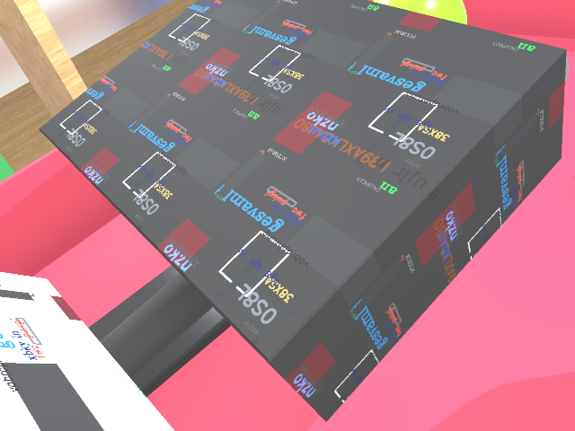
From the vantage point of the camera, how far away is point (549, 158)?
23.5 cm

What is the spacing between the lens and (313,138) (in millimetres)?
217

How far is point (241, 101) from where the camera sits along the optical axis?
25.0 cm

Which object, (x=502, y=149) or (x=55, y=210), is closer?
(x=502, y=149)

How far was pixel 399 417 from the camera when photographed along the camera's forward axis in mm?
234

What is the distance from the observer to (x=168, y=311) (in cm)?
26.2

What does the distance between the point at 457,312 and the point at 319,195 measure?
0.115 metres

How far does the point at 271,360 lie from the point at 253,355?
12.3cm

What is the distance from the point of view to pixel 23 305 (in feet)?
0.616

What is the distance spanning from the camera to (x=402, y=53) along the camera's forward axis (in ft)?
0.752

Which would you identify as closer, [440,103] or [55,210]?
[440,103]

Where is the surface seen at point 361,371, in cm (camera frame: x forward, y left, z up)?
(20.9, -2.9, -6.1)

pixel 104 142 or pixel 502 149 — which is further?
pixel 104 142

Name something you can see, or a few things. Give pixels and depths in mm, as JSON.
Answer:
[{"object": "box", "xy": [319, 165], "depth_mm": 207}]

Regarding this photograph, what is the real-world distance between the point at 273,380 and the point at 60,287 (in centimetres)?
19.4

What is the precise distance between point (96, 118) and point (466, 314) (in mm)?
217

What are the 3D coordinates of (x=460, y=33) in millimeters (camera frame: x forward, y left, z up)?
(224, -72, 76)

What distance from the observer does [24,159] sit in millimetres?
3074
